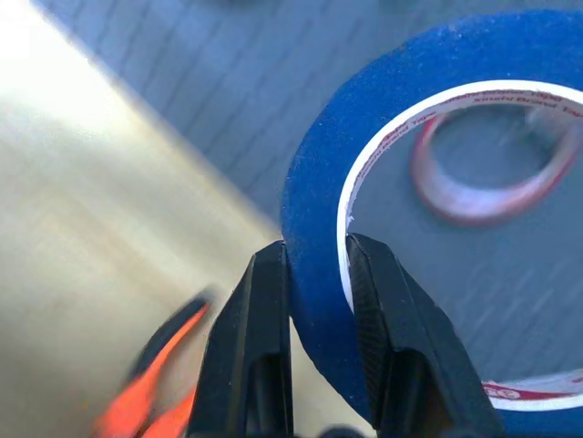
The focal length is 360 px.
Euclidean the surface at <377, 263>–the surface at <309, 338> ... 26 mm
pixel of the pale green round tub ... pale green round tub not found
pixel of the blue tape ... <313, 237>
